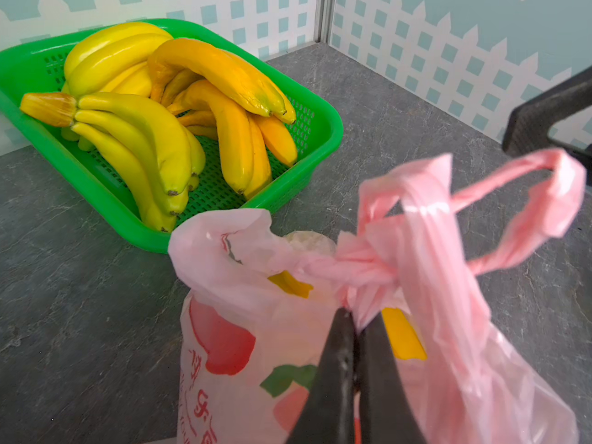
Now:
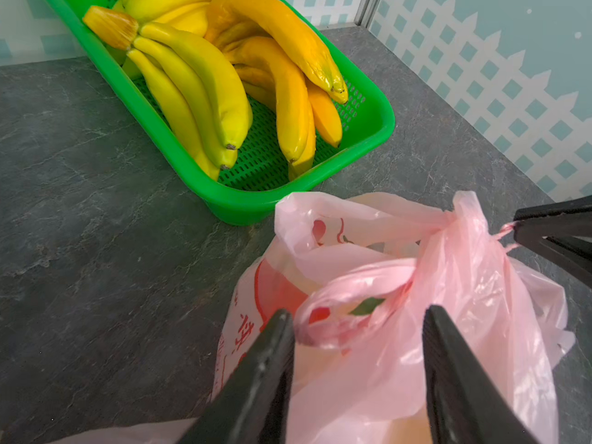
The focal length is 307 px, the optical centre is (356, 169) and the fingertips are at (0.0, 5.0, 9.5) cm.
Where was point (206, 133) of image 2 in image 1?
[155, 185]
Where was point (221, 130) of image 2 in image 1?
[162, 179]
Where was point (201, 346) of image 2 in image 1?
[173, 391]
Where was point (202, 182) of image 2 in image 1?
[139, 234]
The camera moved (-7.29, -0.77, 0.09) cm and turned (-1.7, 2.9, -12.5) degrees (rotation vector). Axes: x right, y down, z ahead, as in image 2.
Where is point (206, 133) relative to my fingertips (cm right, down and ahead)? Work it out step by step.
Match in image 1: (155, 185)
Lens distortion: small
Without the rotation = (155, 185) rotated by (1.7, -2.9, 12.5) degrees = (134, 129)
Parallax in x = 134 - 206 = -72 px
Pixels from centre = 134 - 356 = -222 px
Depth = (focal length × move right - pixels from centre × move ahead) / parallax = (307 × (-7.29) - (-222) × 0.09) / (-72) = (-2238.03 - (-19.98)) / (-72) = -2218.05 / (-72) = 30.8 cm
Right of the camera ≈ -15.1 cm
Down from the camera ≈ -3.4 cm
From the fingertips = (right, down, depth) - fingertips = (-15.1, -3.4, 30.8) - (0.0, 5.0, 9.5) = (-15.1, -8.4, 21.3) cm
If I closed now, would that point be between the fingertips? no
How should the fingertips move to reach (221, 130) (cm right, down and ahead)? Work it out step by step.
Match in image 1: (162, 179)
Lens distortion: small
Without the rotation = (162, 179) rotated by (1.7, -2.9, 12.5) degrees = (143, 125)
Parallax in x = 143 - 221 = -78 px
Pixels from centre = 143 - 356 = -213 px
Depth = (focal length × move right - pixels from centre × move ahead) / parallax = (307 × (-7.29) - (-213) × 0.09) / (-78) = (-2238.03 - (-19.17)) / (-78) = -2218.86 / (-78) = 28.4 cm
Right of the camera ≈ -12.5 cm
Down from the camera ≈ -3.4 cm
From the fingertips = (right, down, depth) - fingertips = (-12.5, -3.4, 28.4) - (0.0, 5.0, 9.5) = (-12.5, -8.4, 18.9) cm
If I closed now, would that point be between the fingertips? no
